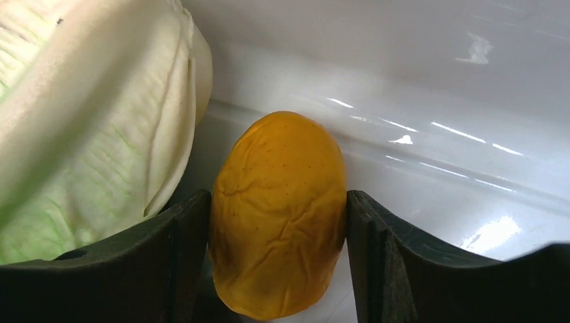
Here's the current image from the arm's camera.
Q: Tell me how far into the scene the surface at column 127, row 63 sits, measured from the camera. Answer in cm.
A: ~10.1 centimeters
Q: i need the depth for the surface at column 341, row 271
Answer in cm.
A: ~17.2 centimeters
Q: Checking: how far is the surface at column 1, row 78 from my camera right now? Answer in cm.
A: ~9.1 centimeters
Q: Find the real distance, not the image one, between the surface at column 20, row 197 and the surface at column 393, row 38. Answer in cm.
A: ~16.1 centimeters
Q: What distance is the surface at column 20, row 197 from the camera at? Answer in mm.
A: ~101 millimeters
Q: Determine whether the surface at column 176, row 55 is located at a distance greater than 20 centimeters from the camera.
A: no
